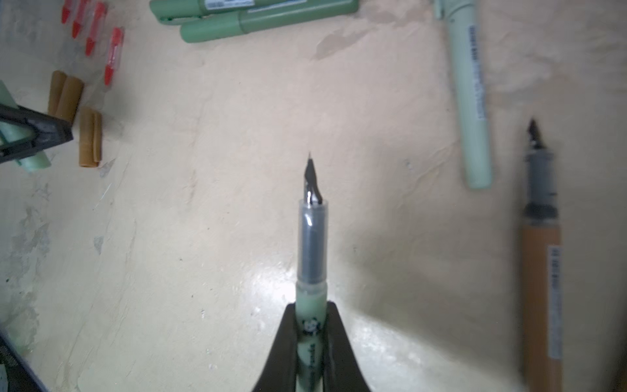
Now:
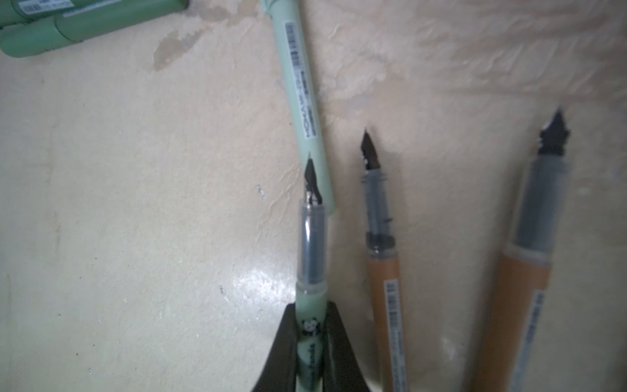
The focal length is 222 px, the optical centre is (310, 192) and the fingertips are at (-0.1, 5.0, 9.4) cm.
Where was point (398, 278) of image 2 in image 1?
[561, 245]
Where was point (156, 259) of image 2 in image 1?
[290, 217]
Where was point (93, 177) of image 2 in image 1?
[238, 144]
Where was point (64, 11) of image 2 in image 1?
[247, 8]
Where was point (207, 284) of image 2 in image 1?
[340, 242]
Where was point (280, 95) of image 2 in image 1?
[440, 85]
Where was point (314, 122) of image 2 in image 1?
[484, 107]
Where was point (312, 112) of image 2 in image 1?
[484, 99]
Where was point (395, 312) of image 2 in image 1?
[557, 275]
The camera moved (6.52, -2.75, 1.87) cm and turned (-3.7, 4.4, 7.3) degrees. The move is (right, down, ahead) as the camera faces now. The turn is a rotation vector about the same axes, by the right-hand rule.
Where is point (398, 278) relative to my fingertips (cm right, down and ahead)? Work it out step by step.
Match in image 1: (561, 245)
Lens distortion: small
Corrected for the turn = (561, 245) rotated by (3.7, -4.4, -7.3) degrees = (527, 198)
Disparity in x = 527 - 398 = 129 px
Pixels from centre = 527 - 310 = 217 px
Depth = (focal length * move right - pixels from centre * move ahead) / disparity = (222 * 6.52 - 217 * 1.87) / 129 = (1447.44 - 405.79) / 129 = 1041.65 / 129 = 8.1 cm
Right of the camera: about 3.2 cm
Down from the camera: about 2.9 cm
From the fingertips = (right, down, depth) - fingertips = (3.2, 2.9, 8.1) - (-0.1, 5.0, 9.4) = (3.3, -2.1, -1.3) cm
Between the fingers? no
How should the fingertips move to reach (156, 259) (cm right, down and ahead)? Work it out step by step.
Match in image 1: (290, 217)
Lens distortion: small
Corrected for the turn = (290, 217) rotated by (3.7, -4.4, -7.3) degrees = (275, 206)
Disparity in x = 275 - 156 = 119 px
Pixels from centre = 275 - 310 = -35 px
Depth = (focal length * move right - pixels from centre * move ahead) / disparity = (222 * 6.52 - (-35) * 1.87) / 119 = (1447.44 - (-65.45)) / 119 = 1512.89 / 119 = 12.7 cm
Right of the camera: about -8.8 cm
Down from the camera: about 3.6 cm
From the fingertips = (right, down, depth) - fingertips = (-8.8, 3.6, 12.7) - (-0.1, 5.0, 9.4) = (-8.7, -1.4, 3.3) cm
Between the fingers? no
